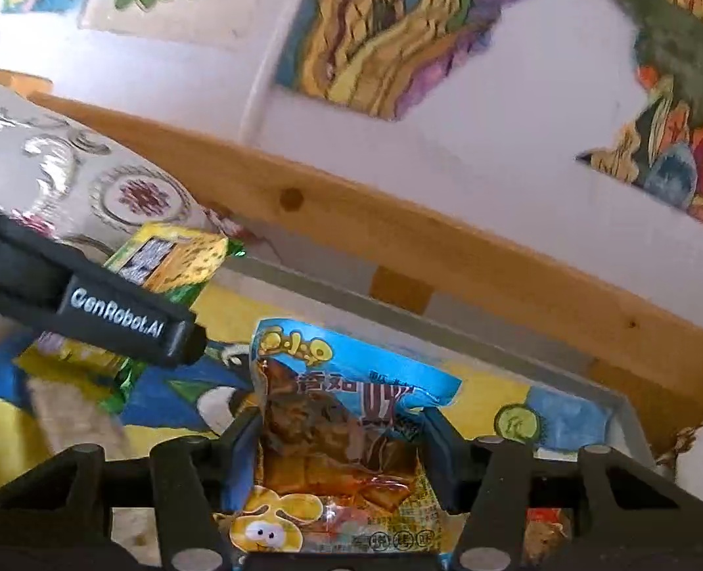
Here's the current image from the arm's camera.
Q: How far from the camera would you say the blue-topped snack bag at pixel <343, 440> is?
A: 12.7 cm.
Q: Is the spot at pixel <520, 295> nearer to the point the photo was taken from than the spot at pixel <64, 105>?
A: Yes.
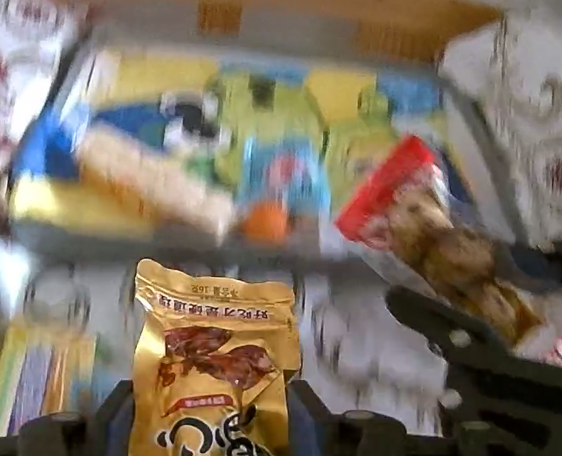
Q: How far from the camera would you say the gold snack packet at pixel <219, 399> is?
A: 14.0 cm.
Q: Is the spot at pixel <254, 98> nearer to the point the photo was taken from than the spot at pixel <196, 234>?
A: No.
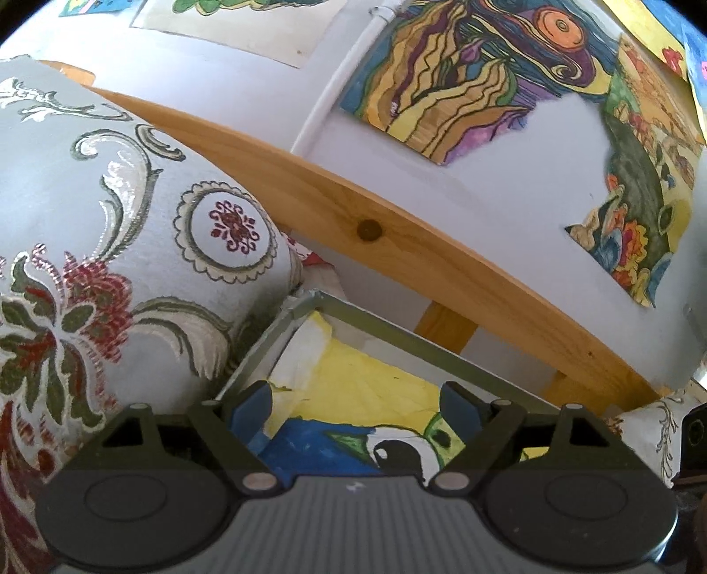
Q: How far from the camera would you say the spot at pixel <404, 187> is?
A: 31.7 cm.
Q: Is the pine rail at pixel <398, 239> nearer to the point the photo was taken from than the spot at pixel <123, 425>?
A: No.
